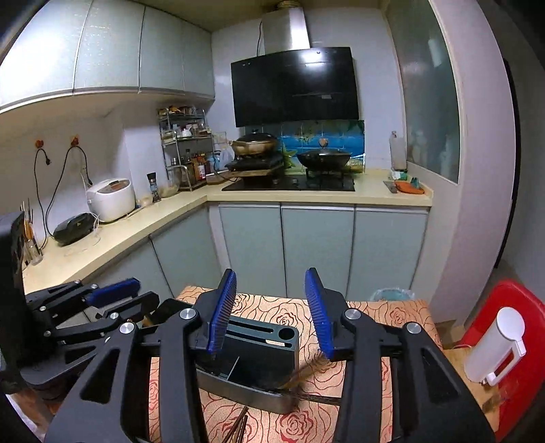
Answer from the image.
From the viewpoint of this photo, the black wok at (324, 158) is 101.7 centimeters away.
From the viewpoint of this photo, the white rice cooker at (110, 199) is 83.2 centimeters away.
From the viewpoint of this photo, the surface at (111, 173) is 107.4 centimeters away.
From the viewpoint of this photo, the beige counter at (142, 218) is 87.8 centimeters away.
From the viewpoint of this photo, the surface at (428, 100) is 65.4 centimeters away.
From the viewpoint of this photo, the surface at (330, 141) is 133.7 centimeters away.
